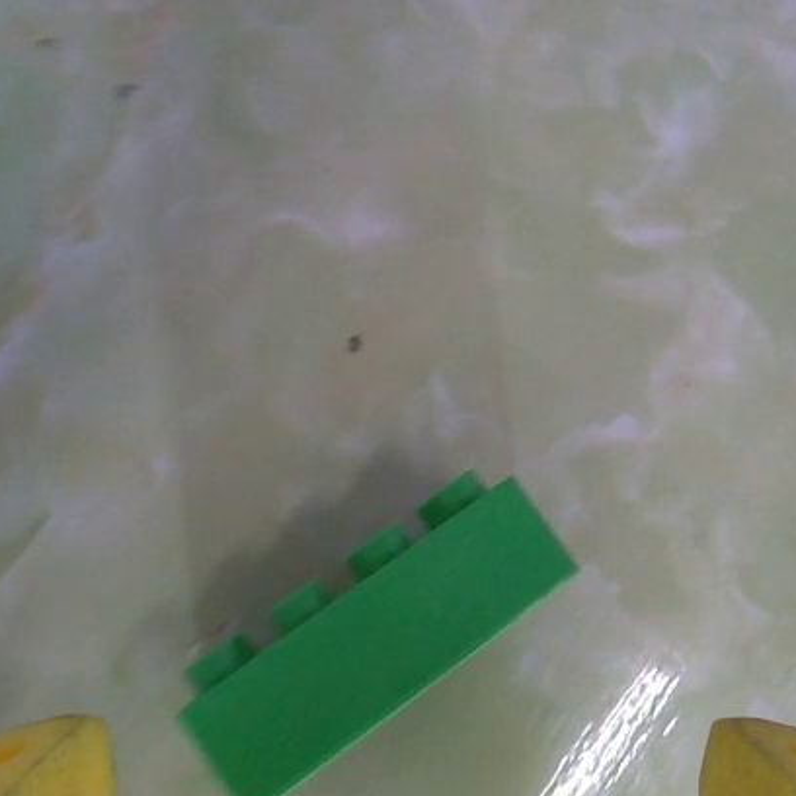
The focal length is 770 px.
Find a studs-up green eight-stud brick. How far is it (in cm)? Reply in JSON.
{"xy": [274, 713], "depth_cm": 11.3}
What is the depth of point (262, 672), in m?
0.114
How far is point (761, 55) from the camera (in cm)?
18.0
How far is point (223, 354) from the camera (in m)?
0.153
